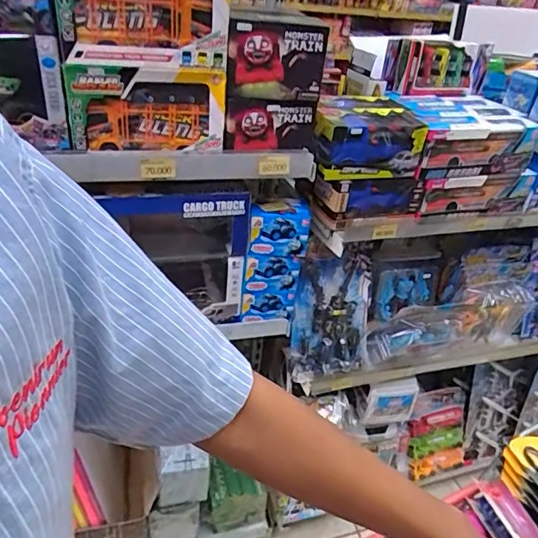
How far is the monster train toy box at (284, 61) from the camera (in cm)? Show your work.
Edges: (227, 55), (326, 55)
Real size ≈ 14.8 cm
Size in the image = 326 − 227 = 99 px
Focal length ≈ 490 px
Distance from the camera = focal length × real size / size in the image = 490 × 14.8 / 99 = 73.3 cm
